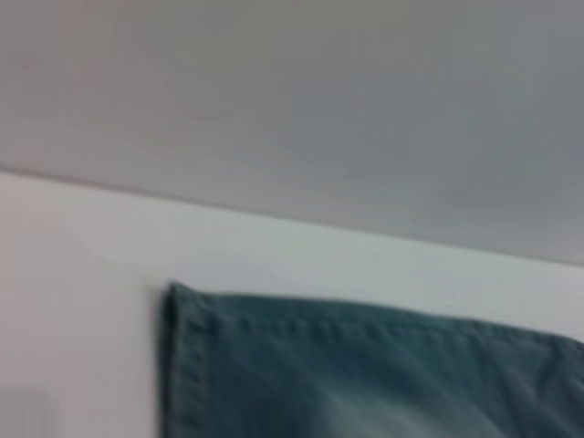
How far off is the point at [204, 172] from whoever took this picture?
approximately 36.6 centimetres
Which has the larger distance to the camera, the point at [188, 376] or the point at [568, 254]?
the point at [568, 254]
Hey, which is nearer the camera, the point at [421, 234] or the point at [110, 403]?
the point at [110, 403]
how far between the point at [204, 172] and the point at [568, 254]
approximately 41.3 centimetres
